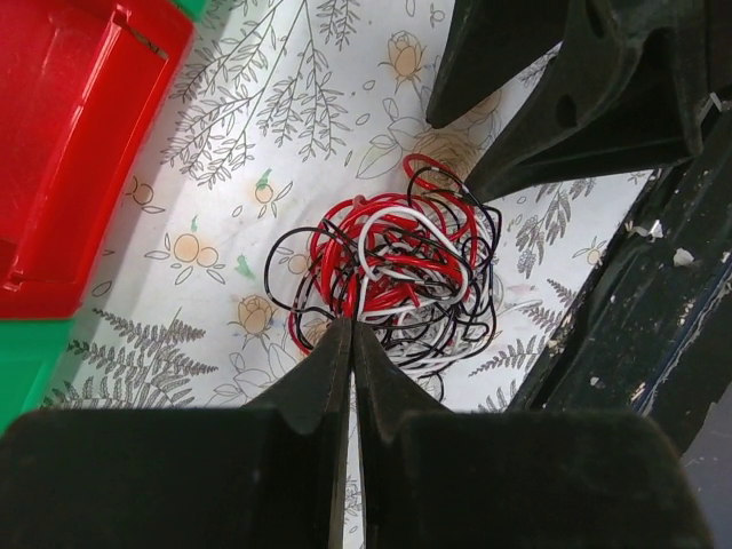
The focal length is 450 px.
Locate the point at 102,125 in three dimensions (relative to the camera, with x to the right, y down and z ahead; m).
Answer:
(-0.086, -0.052, 0.150)

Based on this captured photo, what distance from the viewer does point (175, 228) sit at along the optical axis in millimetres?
201

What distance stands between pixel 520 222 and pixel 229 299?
155mm

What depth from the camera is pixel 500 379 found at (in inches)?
10.07

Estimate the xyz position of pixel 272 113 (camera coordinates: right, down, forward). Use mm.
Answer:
(-38, -73, 199)

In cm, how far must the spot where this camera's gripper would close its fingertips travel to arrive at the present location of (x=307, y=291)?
7.5

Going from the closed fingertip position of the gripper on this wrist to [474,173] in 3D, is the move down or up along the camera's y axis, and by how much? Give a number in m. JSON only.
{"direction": "up", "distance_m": 0.058}

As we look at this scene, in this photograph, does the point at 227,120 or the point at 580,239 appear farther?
the point at 580,239

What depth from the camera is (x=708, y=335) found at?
28.3cm

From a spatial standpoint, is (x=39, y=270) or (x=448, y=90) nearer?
(x=39, y=270)

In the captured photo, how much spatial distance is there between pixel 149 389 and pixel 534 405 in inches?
8.58

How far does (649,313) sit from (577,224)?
83 millimetres

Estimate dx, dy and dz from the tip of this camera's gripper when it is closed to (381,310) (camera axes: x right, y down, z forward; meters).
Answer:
(0.012, -0.004, 0.055)

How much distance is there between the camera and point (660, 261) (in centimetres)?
26.7

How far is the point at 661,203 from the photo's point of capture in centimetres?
25.9

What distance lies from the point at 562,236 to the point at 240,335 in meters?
0.178

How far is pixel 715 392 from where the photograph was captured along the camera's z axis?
29.5 cm

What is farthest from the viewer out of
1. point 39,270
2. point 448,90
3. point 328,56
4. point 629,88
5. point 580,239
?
point 580,239

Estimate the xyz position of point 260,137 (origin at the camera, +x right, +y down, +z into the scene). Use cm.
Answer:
(-4.3, -6.3, 20.0)

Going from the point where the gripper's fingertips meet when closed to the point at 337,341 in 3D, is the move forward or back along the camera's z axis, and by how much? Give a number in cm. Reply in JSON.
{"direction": "back", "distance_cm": 3.1}

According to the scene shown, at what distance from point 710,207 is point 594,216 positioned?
0.084 m

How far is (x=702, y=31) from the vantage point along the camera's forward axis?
81mm

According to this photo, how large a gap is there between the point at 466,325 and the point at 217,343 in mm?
127

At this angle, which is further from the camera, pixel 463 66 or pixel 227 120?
pixel 227 120

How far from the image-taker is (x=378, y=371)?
0.097 m

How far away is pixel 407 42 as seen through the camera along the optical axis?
0.673 ft

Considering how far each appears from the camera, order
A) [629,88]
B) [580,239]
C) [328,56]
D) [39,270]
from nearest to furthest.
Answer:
[629,88] → [39,270] → [328,56] → [580,239]
